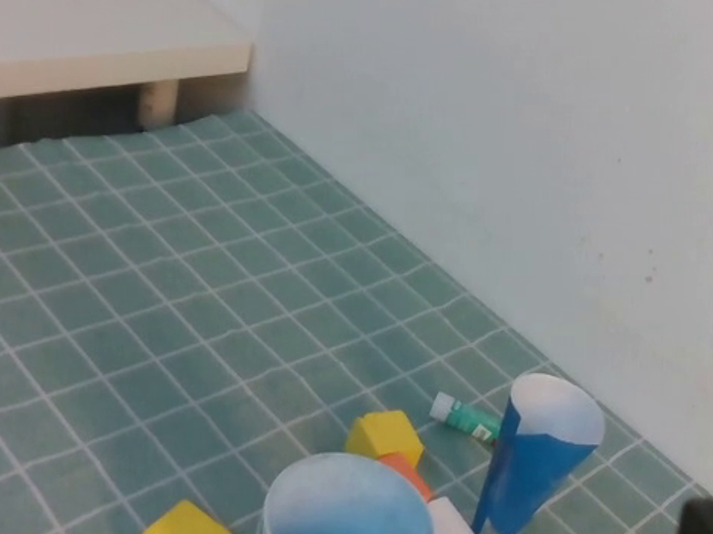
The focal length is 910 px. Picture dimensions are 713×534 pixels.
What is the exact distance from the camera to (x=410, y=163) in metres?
0.77

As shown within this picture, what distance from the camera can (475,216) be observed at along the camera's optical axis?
0.73 meters

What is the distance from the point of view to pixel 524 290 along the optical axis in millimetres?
708

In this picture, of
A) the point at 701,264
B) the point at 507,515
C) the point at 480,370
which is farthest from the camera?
the point at 480,370

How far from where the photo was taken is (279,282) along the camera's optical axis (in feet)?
2.30

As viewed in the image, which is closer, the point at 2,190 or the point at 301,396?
the point at 301,396

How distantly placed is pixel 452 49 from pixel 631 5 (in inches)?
6.11

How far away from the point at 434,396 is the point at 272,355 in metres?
0.12

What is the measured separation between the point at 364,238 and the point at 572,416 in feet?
1.04

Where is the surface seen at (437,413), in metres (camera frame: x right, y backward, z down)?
(0.055, -0.616, 0.100)

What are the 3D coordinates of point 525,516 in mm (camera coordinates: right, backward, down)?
(97, -521, 144)

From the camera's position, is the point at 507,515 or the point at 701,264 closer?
the point at 507,515

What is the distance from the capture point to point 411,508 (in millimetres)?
416

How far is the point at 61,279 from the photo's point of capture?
643 mm

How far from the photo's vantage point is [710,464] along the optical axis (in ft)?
2.02

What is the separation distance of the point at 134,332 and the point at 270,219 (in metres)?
0.19

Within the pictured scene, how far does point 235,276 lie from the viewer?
2.275 ft

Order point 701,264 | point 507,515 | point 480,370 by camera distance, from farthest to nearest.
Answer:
point 480,370 → point 701,264 → point 507,515

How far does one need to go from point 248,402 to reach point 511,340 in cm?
23.0

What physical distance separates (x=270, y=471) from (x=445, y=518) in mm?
110

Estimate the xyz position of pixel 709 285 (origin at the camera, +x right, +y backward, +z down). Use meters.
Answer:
(0.228, -0.592, 0.012)

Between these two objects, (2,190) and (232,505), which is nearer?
(232,505)

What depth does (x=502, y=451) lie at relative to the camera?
50.0 centimetres
